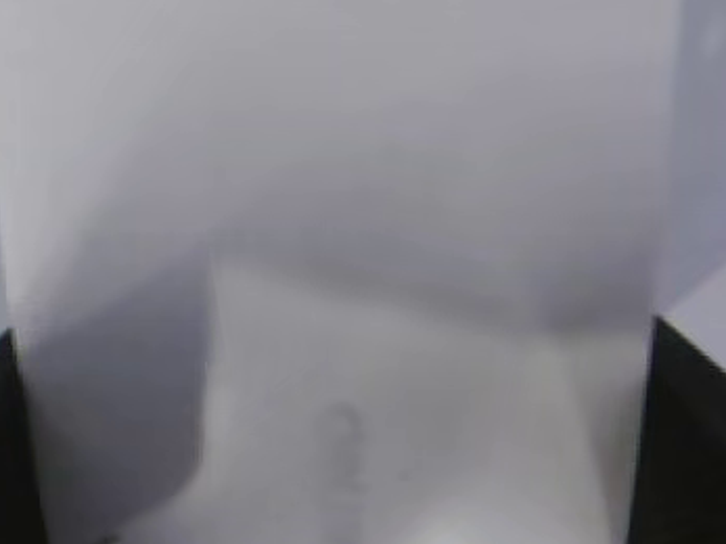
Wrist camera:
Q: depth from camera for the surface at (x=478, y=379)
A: approximately 0.102 m
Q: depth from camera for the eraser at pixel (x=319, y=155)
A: approximately 0.093 m
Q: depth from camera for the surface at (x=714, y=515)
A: approximately 0.090 m
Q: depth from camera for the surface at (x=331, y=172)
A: approximately 0.093 m
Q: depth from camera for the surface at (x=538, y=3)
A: approximately 0.087 m
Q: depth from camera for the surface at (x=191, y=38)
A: approximately 0.088 m
